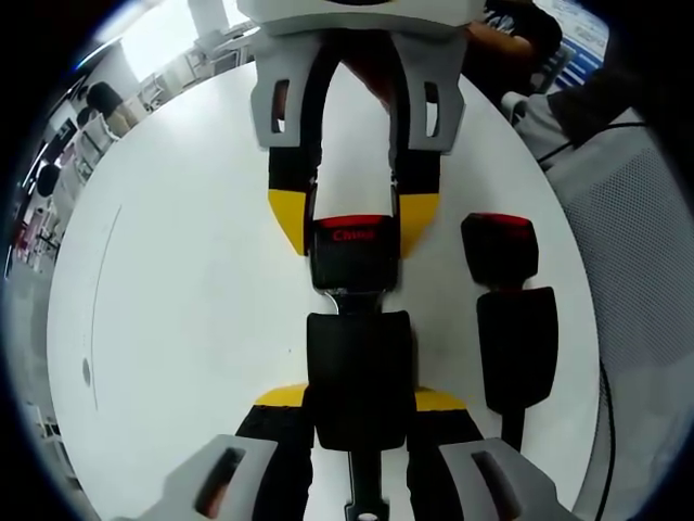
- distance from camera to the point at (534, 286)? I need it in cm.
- The depth is 14.0 centimetres.
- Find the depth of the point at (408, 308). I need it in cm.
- Estimated at 13.8 centimetres.
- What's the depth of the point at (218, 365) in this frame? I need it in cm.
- Its depth is about 12.9 centimetres.
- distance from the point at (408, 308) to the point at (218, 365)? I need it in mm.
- 133 millimetres or so.
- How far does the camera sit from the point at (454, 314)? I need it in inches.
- Maybe 5.4 inches.
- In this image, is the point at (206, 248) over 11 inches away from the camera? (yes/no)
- No
